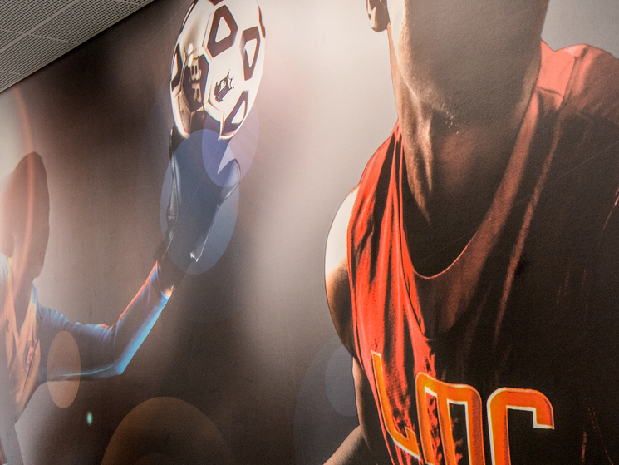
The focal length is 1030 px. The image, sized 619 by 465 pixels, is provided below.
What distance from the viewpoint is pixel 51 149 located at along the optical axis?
5.49m

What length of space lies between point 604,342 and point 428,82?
1.02 m

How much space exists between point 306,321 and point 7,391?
267 centimetres

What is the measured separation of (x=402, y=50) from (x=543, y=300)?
1.00 m

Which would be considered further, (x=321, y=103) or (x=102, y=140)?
(x=102, y=140)

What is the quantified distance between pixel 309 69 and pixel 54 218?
210cm

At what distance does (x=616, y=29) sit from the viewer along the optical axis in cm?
290

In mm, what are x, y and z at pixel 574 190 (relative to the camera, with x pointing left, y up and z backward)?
(-699, 107, -2938)

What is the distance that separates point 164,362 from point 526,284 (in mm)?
1944

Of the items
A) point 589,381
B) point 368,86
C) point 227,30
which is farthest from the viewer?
point 227,30

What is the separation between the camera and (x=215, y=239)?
422 cm

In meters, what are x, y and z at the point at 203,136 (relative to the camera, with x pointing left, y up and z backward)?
(0.45, 0.40, -4.36)

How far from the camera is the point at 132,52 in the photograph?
16.1 ft

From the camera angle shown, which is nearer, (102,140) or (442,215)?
(442,215)

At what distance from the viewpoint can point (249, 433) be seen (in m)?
3.95

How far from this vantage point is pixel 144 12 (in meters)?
4.86

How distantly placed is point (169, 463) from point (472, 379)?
173 cm

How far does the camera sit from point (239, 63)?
13.8ft

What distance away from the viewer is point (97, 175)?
5051 mm

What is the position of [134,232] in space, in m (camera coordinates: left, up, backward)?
(0.81, 0.00, -4.73)

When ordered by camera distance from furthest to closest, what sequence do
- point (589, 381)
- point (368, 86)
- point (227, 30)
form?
point (227, 30)
point (368, 86)
point (589, 381)

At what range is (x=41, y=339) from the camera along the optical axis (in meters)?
5.41

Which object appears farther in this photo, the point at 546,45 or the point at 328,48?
the point at 328,48
